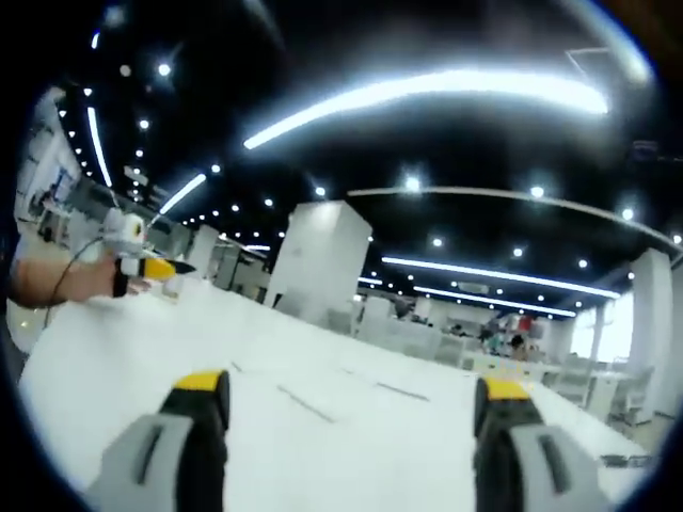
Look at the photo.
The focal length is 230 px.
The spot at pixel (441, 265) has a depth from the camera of 5076 millimeters.
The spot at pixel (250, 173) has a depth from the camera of 3504 millimeters.
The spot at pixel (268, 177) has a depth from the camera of 3573 millimeters.
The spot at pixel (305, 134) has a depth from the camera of 2531 millimeters.
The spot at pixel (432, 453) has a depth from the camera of 178 millimeters.
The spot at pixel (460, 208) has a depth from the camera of 3187 millimeters.
